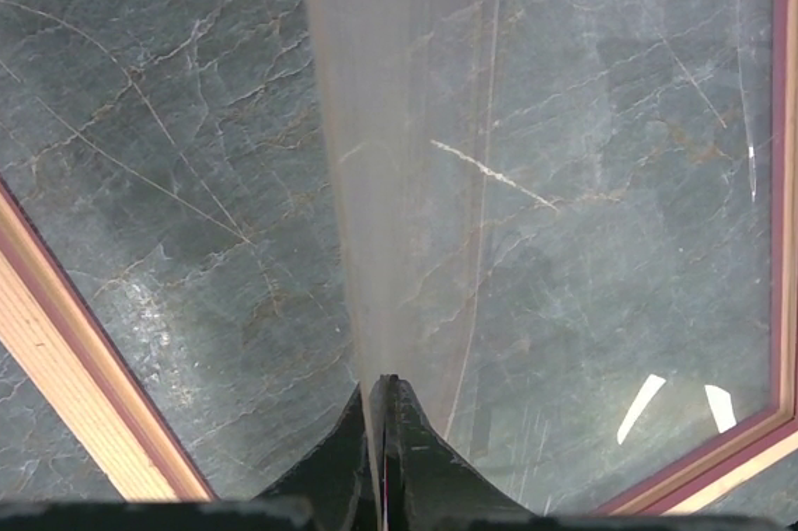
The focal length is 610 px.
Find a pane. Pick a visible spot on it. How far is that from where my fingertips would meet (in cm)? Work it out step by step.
Where the fingertips would meet: at (384, 391), depth: about 14.9 cm
Pane: at (128, 88), depth: about 18.2 cm
Ahead = object depth - fingertip depth = 18.2 - 14.9 = 3.3 cm
Right of the fingertips: about -7.8 cm
Down from the fingertips: about -8.7 cm
Straight-line distance = sqrt(ahead^2 + right^2 + down^2) = sqrt(3.3^2 + (-7.8)^2 + (-8.7)^2) = 12.1 cm
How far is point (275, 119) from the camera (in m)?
0.20
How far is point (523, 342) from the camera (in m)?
0.28
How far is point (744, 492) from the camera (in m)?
0.39
